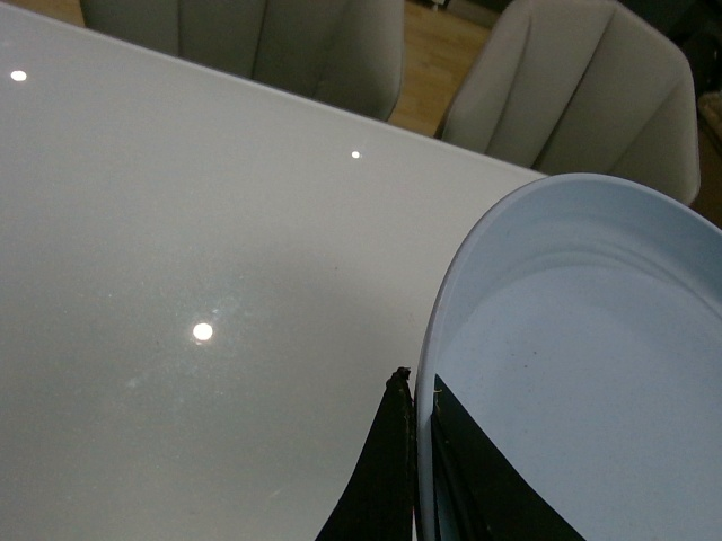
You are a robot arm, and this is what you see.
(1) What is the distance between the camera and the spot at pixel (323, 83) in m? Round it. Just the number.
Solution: 0.72
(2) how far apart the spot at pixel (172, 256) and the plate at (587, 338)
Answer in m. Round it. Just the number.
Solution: 0.36
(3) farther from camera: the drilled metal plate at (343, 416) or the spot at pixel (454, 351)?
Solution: no drilled metal plate visible
